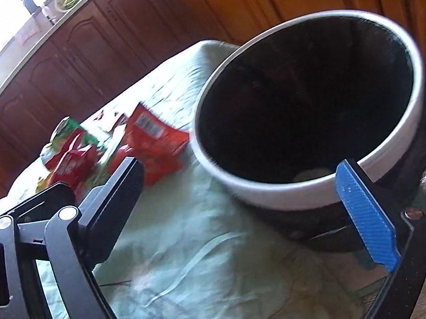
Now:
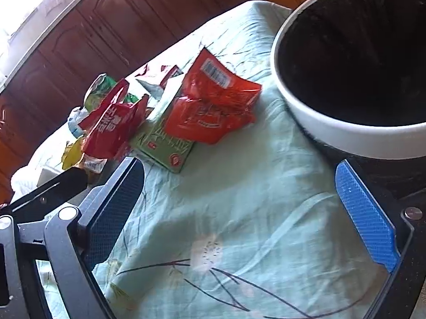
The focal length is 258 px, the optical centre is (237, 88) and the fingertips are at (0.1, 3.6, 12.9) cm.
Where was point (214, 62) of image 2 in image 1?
[148, 115]
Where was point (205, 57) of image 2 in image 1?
[140, 111]
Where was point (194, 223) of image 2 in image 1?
[132, 253]
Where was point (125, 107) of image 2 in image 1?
[77, 155]
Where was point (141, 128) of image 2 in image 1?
[93, 171]
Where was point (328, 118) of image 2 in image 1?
[231, 177]
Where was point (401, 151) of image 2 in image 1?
[300, 203]
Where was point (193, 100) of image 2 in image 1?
[131, 150]
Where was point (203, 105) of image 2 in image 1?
[139, 154]
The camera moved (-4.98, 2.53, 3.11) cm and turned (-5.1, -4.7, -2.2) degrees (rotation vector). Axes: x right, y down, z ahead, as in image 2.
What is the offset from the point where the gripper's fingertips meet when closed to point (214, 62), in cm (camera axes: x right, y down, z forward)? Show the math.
Same point in image 1: (148, 115)
Lens distortion: too large to triangulate
Estimated depth ≈ 22.8 cm
Right of the camera = (x - centre x) · depth / focal length = (214 - 237) · 22.8 / 258 = -2.0 cm
Down from the camera = (y - centre y) · depth / focal length = (62 - 88) · 22.8 / 258 = -2.3 cm
Offset = (right, down, depth) - fingertips = (-2.0, -2.3, 22.8) - (0.1, 3.6, 12.9) = (-2.1, -5.9, 9.9) cm
Between the fingers? no
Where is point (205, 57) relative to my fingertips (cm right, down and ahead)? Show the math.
Same point in image 1: (140, 111)
Lens distortion: too large to triangulate
Estimated depth ≈ 22.4 cm
Right of the camera = (x - centre x) · depth / focal length = (205 - 237) · 22.4 / 258 = -2.8 cm
Down from the camera = (y - centre y) · depth / focal length = (57 - 88) · 22.4 / 258 = -2.7 cm
Offset = (right, down, depth) - fingertips = (-2.8, -2.7, 22.4) - (0.1, 3.6, 12.9) = (-2.9, -6.3, 9.5) cm
Between the fingers? no
